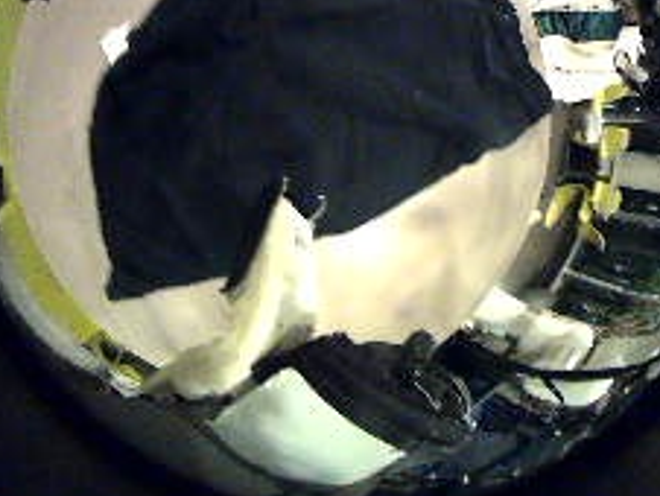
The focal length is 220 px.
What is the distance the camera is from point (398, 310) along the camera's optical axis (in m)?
0.328

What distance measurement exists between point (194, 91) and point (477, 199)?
353mm

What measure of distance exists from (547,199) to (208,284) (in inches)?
114.32

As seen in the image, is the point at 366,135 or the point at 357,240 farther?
the point at 357,240

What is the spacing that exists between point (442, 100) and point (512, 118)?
155 mm

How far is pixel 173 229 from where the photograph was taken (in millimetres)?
168

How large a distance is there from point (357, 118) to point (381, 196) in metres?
0.074

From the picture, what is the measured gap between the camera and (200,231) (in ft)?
0.576

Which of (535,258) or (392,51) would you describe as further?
(535,258)

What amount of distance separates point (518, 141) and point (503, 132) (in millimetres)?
109

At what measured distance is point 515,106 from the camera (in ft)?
0.672

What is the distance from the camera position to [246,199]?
0.561ft

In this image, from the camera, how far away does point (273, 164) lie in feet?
0.527

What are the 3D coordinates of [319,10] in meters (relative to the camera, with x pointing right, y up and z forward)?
(-0.013, 0.155, 0.089)

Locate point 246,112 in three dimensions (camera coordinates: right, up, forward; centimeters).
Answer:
(-6.4, 8.9, 13.5)

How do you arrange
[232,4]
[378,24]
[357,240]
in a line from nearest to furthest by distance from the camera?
[232,4]
[378,24]
[357,240]

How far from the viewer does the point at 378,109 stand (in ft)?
0.483

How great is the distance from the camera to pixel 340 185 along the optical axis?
0.178m

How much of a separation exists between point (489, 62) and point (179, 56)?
1.034ft

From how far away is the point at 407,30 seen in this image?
0.379ft

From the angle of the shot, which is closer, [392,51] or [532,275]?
[392,51]

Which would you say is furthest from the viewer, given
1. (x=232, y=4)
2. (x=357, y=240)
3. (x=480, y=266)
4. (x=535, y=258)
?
(x=535, y=258)

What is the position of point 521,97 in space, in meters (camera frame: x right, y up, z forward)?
(0.277, 0.171, 0.193)
